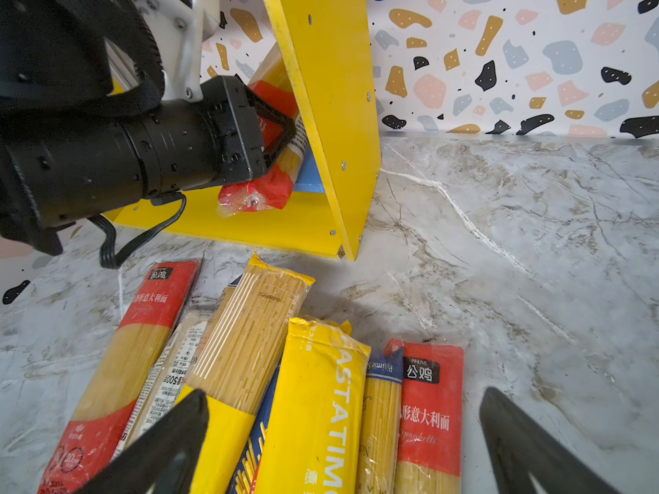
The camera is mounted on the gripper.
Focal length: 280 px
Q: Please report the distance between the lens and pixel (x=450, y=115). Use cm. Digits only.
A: 51.2
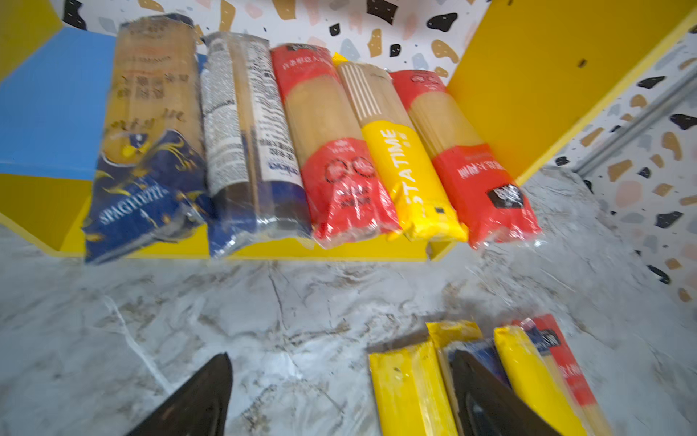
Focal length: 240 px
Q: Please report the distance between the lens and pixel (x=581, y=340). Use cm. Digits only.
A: 38.7
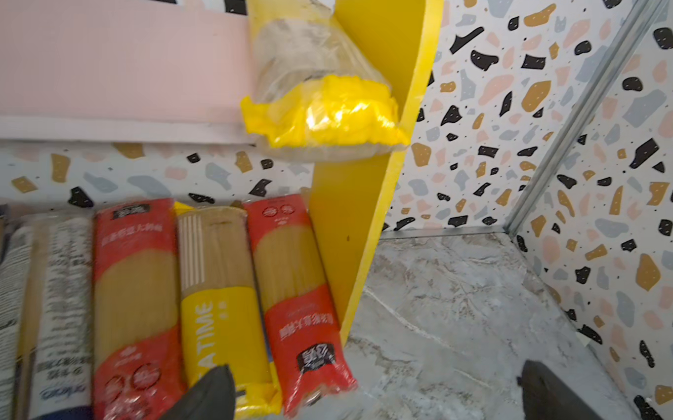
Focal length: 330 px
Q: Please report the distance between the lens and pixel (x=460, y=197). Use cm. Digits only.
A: 76.5
